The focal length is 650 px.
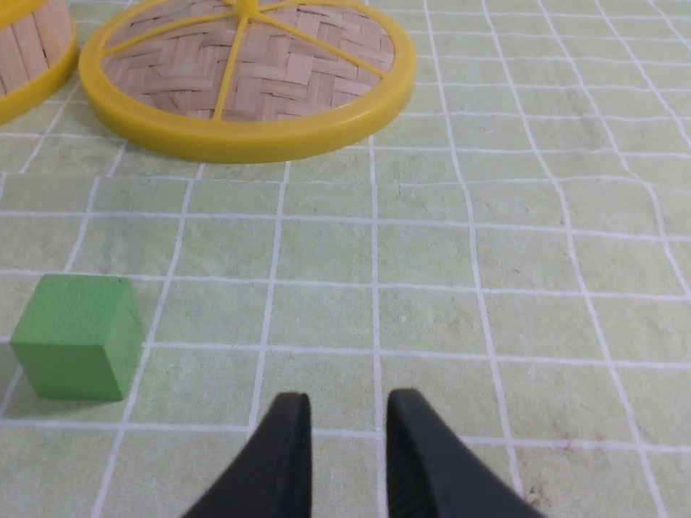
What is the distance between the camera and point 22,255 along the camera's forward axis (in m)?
0.310

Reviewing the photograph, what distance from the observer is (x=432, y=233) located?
32.8 cm

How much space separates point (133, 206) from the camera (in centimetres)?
33.6

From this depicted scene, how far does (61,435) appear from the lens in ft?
0.788

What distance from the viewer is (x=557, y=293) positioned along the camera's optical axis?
0.995 feet

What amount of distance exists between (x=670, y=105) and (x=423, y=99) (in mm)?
159

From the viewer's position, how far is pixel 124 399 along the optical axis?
253 millimetres

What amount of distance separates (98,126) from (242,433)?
0.236 m

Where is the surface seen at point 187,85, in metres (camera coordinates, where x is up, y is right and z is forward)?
(0.102, -0.093, 0.385)

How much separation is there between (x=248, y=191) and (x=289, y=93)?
0.076 metres

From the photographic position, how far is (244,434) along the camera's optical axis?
24.3cm

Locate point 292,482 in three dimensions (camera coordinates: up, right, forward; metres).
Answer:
(-0.030, -0.007, 0.086)

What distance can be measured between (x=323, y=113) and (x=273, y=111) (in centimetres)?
2.9

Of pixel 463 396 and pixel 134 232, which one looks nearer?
pixel 463 396

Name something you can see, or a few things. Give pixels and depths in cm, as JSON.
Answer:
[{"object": "small green cube", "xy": [76, 334], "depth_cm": 23.1}]

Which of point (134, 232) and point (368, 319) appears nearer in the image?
point (368, 319)

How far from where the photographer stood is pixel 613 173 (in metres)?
0.374

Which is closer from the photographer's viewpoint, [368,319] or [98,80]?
[368,319]
